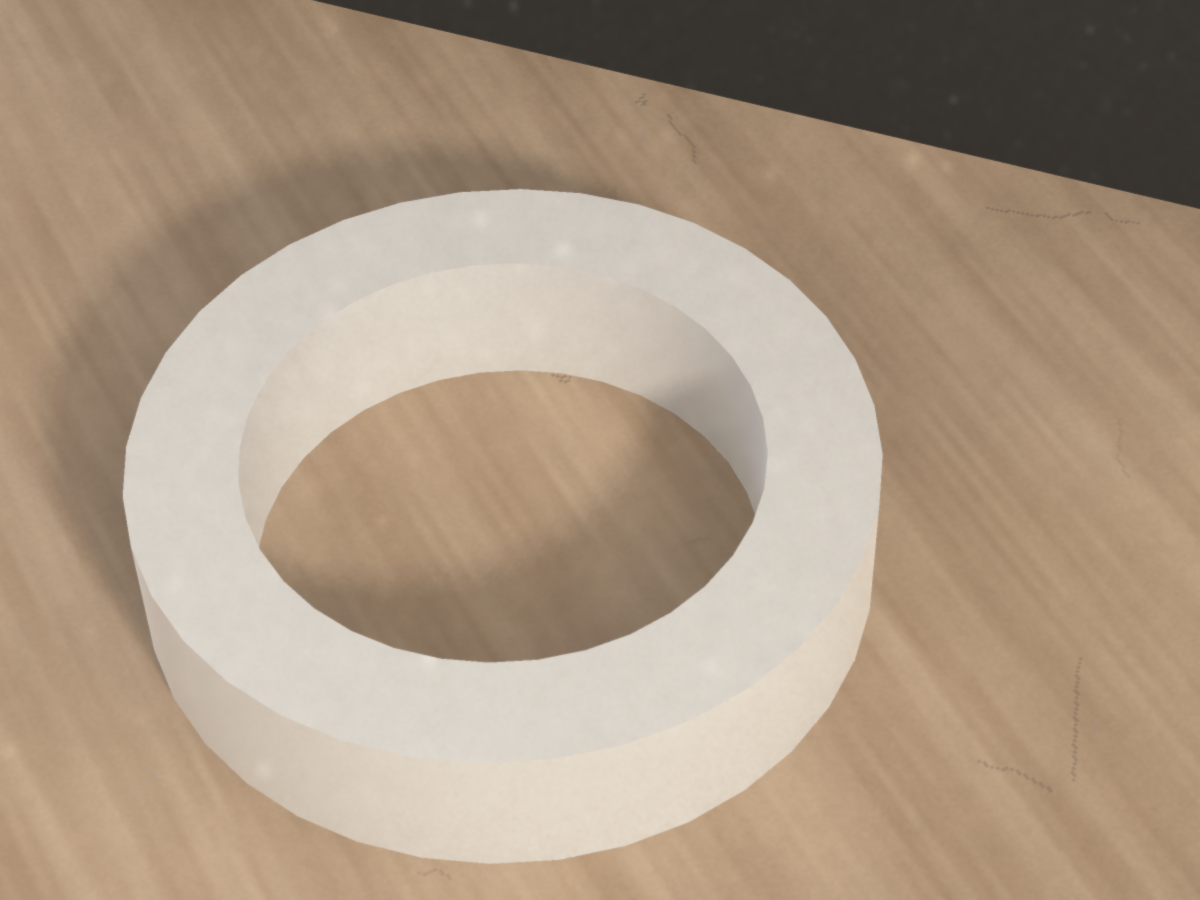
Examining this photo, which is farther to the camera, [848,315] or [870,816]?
[848,315]

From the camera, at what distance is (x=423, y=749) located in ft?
1.20

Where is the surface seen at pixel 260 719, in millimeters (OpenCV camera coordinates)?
(-46, 36, 374)

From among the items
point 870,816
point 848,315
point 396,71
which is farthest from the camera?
point 396,71

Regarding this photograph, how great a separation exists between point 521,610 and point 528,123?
107mm

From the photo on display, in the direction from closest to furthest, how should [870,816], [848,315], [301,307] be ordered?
[870,816], [301,307], [848,315]

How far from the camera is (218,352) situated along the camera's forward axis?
1.354 ft

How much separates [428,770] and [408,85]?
0.16m

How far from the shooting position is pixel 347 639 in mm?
377

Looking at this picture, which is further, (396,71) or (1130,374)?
(396,71)

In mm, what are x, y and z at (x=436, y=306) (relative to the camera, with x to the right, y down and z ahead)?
(-25, -22, 429)

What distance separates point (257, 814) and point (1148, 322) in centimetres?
16.5

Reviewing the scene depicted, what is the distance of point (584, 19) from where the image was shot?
483 mm

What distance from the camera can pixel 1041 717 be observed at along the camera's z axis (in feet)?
1.30

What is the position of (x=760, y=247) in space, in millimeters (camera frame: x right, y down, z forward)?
(27, -33, 460)

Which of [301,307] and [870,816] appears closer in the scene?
[870,816]

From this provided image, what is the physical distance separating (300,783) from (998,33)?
171mm

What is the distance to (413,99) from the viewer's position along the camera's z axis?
48.5cm

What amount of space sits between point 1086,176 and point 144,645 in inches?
6.97

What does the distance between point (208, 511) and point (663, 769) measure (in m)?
0.07

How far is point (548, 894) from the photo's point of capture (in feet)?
1.24

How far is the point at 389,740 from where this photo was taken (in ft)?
1.20

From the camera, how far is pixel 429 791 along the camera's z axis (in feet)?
1.21
